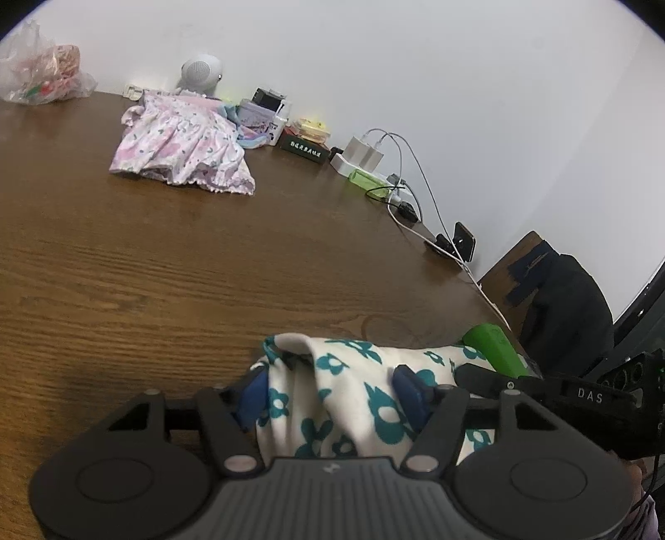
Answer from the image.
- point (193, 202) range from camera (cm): 25.8
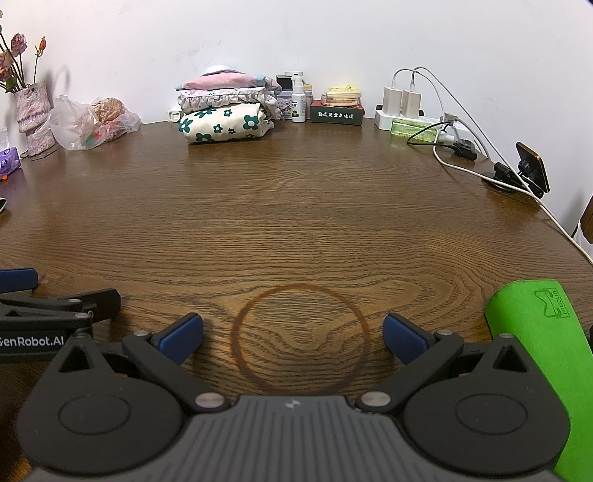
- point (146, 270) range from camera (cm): 19.2
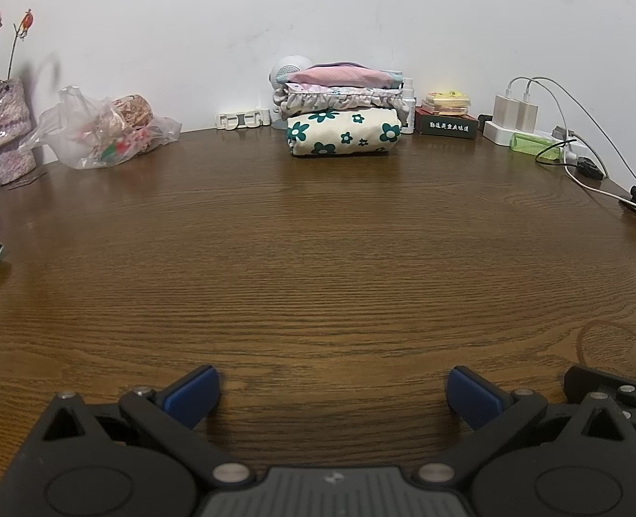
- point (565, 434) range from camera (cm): 5.7
